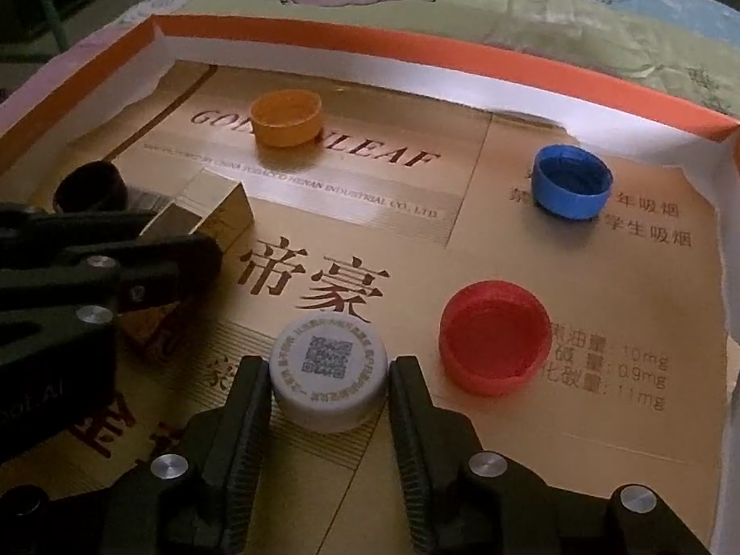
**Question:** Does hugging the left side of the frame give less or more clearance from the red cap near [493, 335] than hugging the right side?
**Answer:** more

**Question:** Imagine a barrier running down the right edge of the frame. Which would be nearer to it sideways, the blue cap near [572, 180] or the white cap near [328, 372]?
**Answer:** the blue cap

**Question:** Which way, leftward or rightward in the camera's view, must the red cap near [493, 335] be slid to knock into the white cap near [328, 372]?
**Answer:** leftward

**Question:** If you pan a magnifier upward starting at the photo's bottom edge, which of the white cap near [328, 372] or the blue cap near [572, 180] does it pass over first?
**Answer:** the white cap

